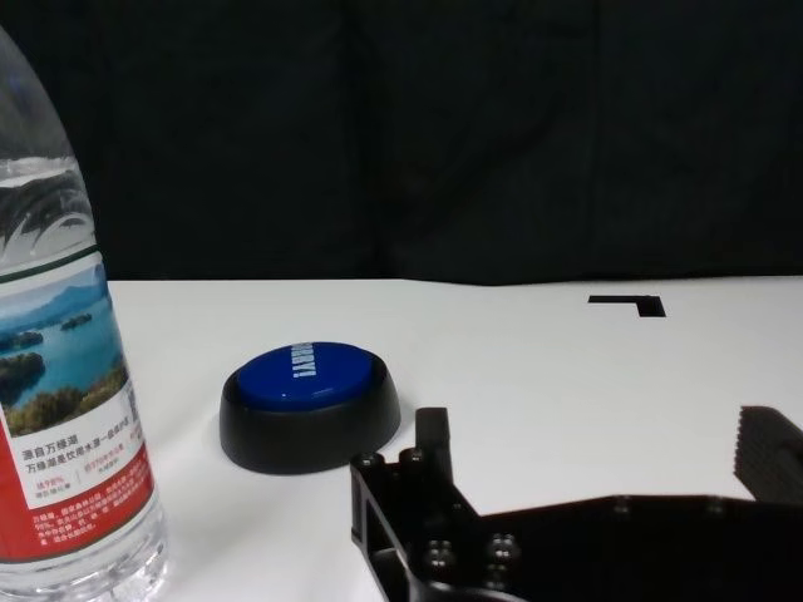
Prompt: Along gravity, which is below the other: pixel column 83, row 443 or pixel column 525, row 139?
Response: Pixel column 83, row 443

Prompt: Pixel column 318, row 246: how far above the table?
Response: Roughly 26 millimeters

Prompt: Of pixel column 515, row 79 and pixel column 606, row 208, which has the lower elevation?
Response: Pixel column 606, row 208

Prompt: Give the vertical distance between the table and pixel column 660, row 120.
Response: Roughly 115 millimeters

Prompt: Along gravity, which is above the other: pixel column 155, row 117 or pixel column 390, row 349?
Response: Pixel column 155, row 117

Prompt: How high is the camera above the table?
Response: Roughly 177 millimeters

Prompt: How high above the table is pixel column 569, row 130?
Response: Roughly 112 millimeters

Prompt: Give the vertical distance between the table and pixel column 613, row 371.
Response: Roughly 0 millimeters

